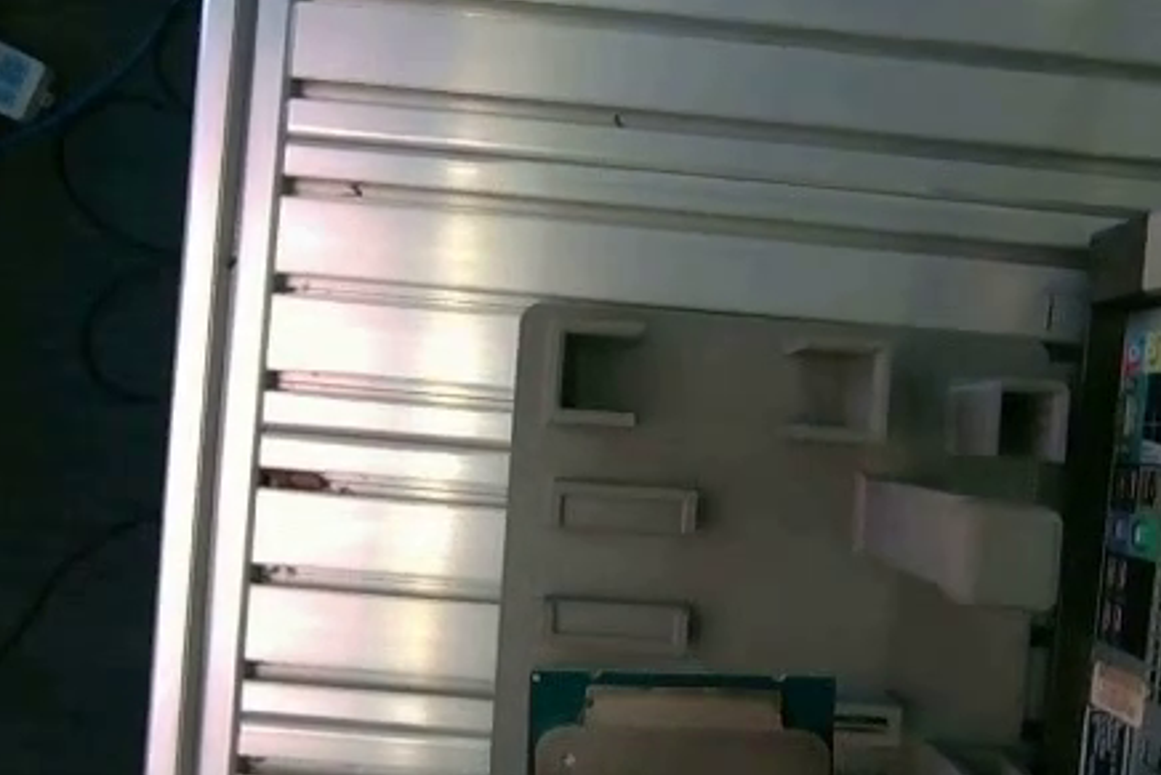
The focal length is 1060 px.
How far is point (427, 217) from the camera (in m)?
0.429
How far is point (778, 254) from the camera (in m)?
0.432
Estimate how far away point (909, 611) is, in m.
0.431
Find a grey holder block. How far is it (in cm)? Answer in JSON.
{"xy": [986, 552], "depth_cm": 29.1}
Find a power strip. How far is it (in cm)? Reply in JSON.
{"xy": [11, 86], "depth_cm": 121.3}
